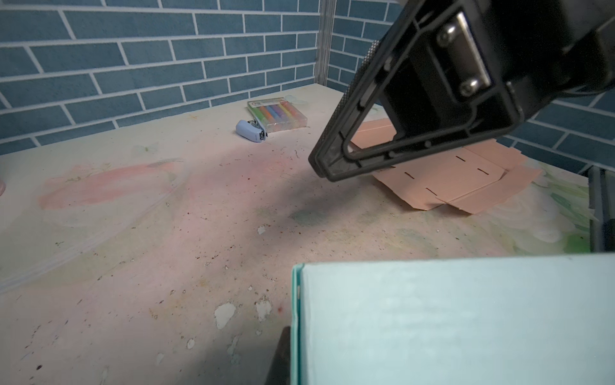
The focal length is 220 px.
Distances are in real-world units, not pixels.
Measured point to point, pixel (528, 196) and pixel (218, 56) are 70.4 centimeters apart.
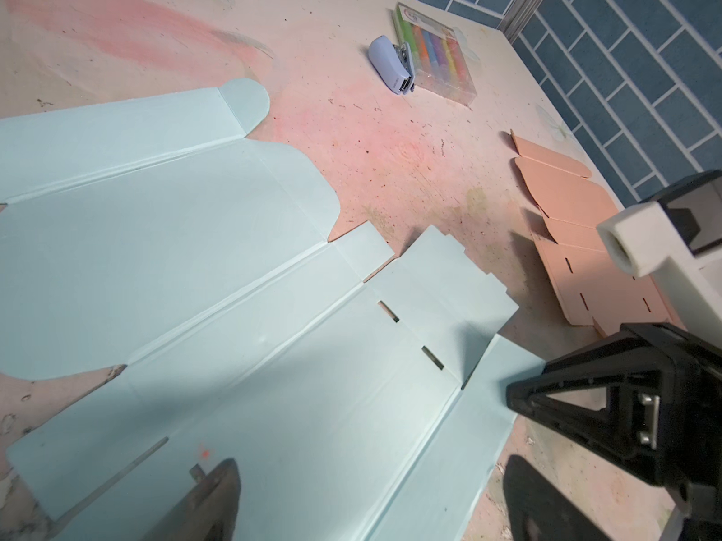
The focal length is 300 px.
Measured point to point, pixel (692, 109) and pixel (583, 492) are 61.1 centimeters apart.
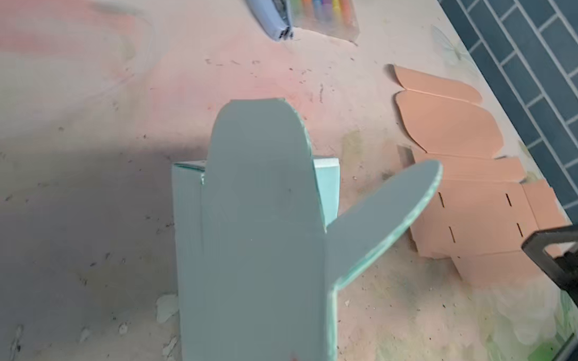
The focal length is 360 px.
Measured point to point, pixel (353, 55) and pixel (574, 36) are 40.0 centimeters apart.
